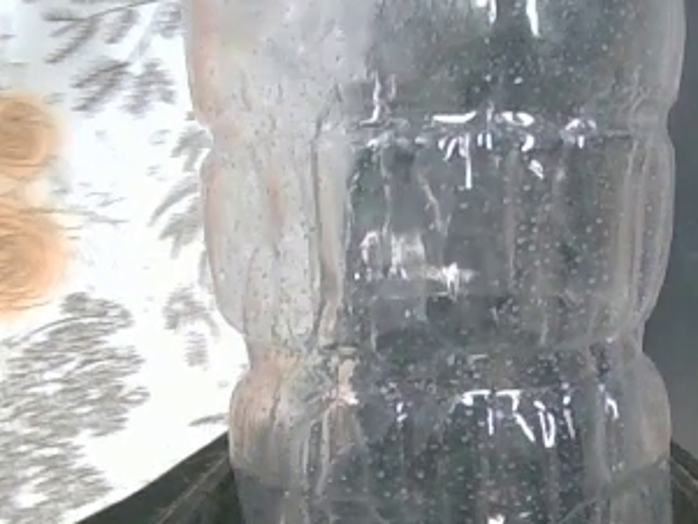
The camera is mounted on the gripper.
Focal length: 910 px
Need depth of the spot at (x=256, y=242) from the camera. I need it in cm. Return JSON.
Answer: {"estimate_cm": 11.4}
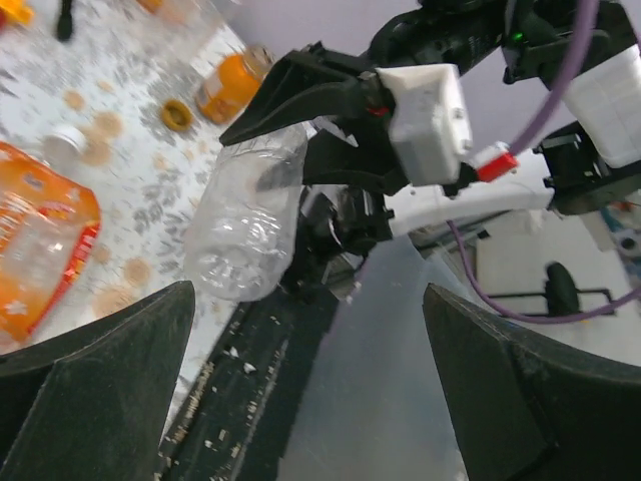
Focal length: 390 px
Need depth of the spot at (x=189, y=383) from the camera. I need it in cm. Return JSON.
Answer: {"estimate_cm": 40.0}
